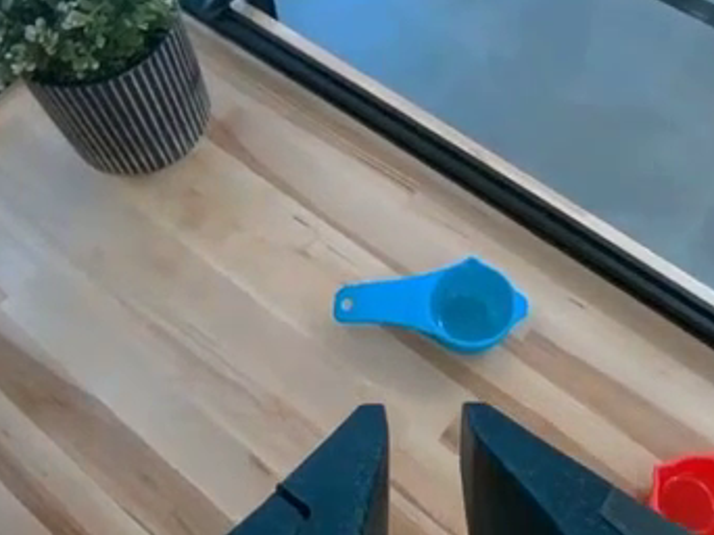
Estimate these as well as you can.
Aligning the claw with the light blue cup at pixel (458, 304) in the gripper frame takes 5.8cm to the right and 11.4cm down.
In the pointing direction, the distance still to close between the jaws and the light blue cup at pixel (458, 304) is 38.3cm.
